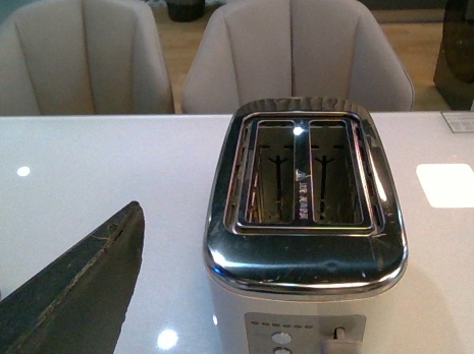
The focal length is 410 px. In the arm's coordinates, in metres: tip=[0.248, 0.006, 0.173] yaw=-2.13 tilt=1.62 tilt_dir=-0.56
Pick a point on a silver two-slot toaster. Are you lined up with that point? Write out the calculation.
Silver two-slot toaster: pixel (306, 216)
Spot straight below the gripper: below the picture
Error right in the picture ~ 0.011 m
Error up in the picture ~ 0.162 m
Picture right, in the arm's axes = (cos(yaw), sin(yaw)) = (cos(-2.13), sin(-2.13)) = (-0.531, -0.848)
Picture up, in the arm's axes = (-sin(yaw), cos(yaw)) = (0.848, -0.531)
Move = error right * picture right + error up * picture up = 0.011 * (-0.531, -0.848) + 0.162 * (0.848, -0.531) = (0.132, -0.095) m
New position = tip + move = (0.248, 0.006) + (0.132, -0.095) = (0.380, -0.089) m
Distance to move = sqrt(0.132**2 + (-0.095)**2) = 0.163 m
Lined up (within 0.02 m)? 0.163 >= 0.02, so no
